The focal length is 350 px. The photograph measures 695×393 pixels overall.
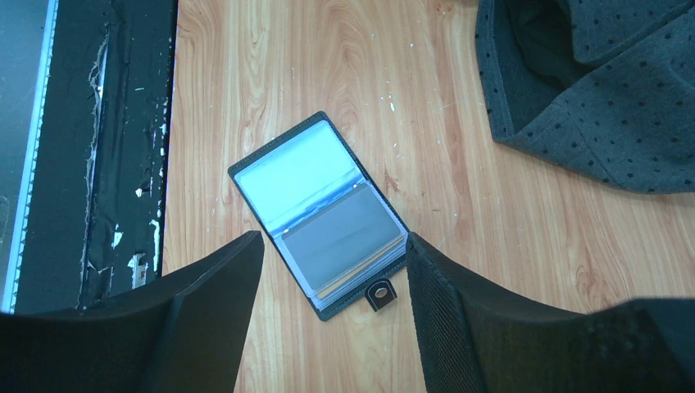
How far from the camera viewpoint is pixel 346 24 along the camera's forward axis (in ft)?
1.16

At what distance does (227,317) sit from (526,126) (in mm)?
283

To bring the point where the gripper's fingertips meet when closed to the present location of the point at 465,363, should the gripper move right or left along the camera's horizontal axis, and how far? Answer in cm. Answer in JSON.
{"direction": "right", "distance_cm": 3.2}

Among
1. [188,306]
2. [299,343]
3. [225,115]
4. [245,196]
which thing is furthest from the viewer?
[225,115]

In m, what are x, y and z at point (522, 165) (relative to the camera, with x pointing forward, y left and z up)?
(0.317, -0.161, 0.026)

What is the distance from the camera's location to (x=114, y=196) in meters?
0.32

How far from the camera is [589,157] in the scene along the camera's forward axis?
0.971 feet

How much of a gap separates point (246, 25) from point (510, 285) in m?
0.35

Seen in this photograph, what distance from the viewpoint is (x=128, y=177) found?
31.9 cm

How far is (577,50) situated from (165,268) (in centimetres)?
41.3

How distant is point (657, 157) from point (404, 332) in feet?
0.88

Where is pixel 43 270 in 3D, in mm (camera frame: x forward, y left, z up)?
(298, 257, -65)

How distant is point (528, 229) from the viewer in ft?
1.00

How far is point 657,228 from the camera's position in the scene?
0.993 ft

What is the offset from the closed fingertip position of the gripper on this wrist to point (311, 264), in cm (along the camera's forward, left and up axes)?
(13.5, 2.1, -3.6)

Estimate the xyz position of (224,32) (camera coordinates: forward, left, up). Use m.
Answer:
(0.354, 0.121, 0.164)

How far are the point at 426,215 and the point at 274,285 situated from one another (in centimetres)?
14.4

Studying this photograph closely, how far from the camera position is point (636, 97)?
0.29 meters

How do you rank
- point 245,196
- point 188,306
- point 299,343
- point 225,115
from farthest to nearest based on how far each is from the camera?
point 225,115, point 245,196, point 299,343, point 188,306

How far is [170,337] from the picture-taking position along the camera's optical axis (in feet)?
0.24

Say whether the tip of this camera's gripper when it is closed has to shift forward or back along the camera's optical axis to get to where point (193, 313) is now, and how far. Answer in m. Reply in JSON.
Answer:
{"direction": "back", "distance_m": 0.065}

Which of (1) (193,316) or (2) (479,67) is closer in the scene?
(1) (193,316)

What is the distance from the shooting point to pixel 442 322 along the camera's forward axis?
9.2 centimetres

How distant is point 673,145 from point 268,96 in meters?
0.36

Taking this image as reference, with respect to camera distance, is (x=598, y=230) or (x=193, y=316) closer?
(x=193, y=316)

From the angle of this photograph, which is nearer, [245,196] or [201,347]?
[201,347]

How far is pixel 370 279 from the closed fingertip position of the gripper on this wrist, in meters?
0.15
